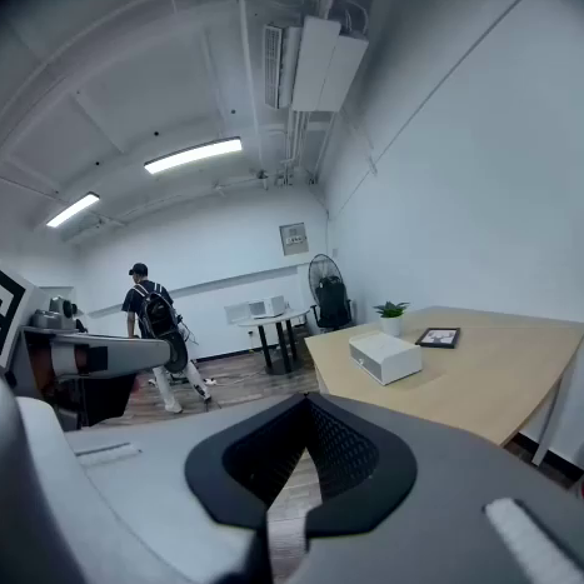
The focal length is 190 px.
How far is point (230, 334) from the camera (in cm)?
337.8
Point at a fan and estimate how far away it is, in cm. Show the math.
Pixel: (327, 285)
Endpoints: (312, 293), (345, 290)
Size in pixels = √((345 − 312)² + (293 − 290)²) = 33 px
Real size ≈ 48.9 cm
Distance = focal length × real size ÷ size in pixels = 190 × 48.9 ÷ 33 = 281.5 cm
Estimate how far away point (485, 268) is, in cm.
81.1
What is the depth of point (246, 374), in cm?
253.3
